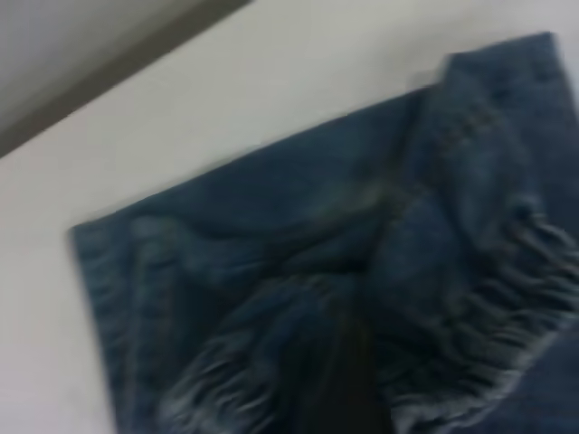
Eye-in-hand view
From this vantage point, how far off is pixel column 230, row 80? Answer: That's 0.396 m.
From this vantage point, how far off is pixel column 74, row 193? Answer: That's 0.396 m.
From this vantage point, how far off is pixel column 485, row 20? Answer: That's 0.390 m.
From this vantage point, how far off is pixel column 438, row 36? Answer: That's 0.390 m.
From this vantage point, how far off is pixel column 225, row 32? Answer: That's 0.400 m.
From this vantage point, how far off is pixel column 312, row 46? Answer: That's 0.395 m.
